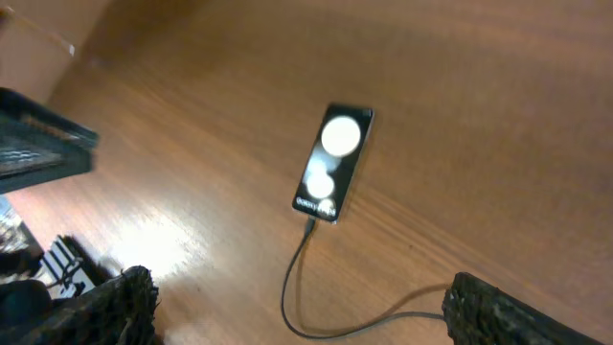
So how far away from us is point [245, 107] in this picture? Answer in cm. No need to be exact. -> Approx. 53cm
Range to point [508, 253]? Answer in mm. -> Approx. 329mm
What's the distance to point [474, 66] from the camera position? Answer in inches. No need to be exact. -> Approx. 16in
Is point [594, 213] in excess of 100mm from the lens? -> Yep
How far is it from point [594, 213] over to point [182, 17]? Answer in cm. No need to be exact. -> Approx. 76cm
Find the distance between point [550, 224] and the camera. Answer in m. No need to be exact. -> Approx. 0.32m
